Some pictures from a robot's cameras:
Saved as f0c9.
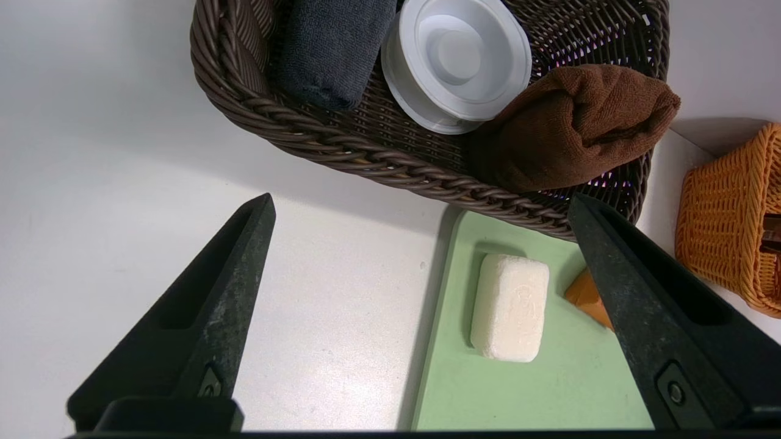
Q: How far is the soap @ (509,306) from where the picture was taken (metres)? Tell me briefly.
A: Looks like 0.315 meters.
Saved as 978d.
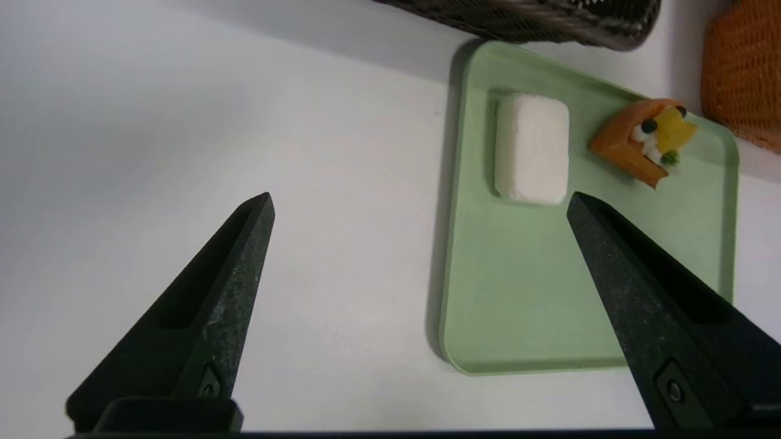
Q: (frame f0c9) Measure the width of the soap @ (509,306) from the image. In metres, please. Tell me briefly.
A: 0.061 meters
